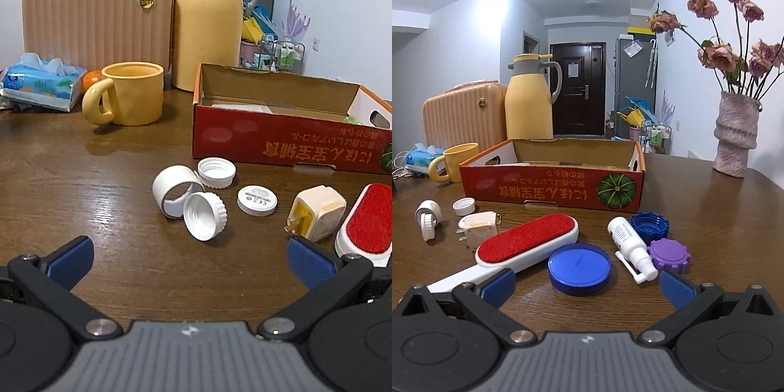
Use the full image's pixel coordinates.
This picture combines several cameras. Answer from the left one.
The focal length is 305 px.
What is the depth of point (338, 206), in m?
0.246
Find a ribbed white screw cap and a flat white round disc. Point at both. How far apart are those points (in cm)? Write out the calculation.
Ribbed white screw cap: at (205, 216), depth ≈ 25.3 cm
Flat white round disc: at (257, 200), depth ≈ 29.5 cm
Gap in the image plane ≈ 5.3 cm
Depth gap = 29.5 − 25.3 = 4.2 cm
Straight-line distance = √(gap in the image plane² + depth gap²) = √(5.3² + 4.2²) = 6.8 cm
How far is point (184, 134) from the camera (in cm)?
42.8
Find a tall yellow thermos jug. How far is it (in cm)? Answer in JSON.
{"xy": [208, 18], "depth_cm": 51.8}
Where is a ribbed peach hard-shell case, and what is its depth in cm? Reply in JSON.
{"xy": [99, 18], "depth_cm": 50.0}
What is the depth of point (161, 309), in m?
0.196
